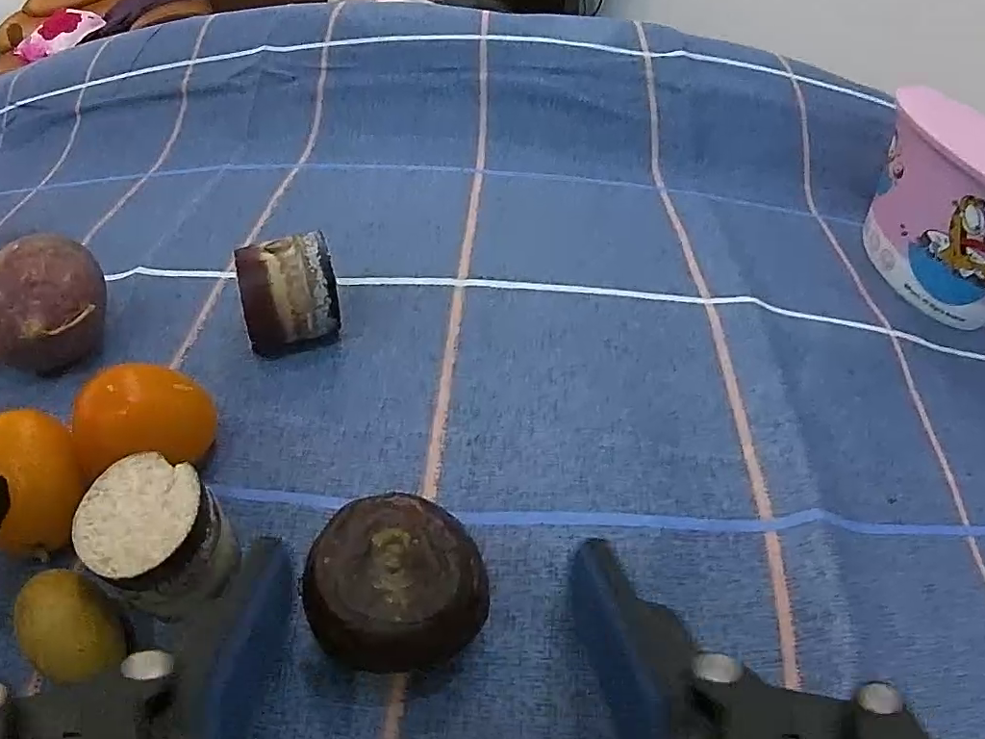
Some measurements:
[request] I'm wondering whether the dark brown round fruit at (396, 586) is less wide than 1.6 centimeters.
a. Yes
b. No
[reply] b
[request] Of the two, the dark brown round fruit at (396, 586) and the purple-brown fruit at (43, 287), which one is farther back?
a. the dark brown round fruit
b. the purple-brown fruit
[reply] b
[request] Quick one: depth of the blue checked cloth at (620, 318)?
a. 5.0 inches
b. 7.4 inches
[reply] b
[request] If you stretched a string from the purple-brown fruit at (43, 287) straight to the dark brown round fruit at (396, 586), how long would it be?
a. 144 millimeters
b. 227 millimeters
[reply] a
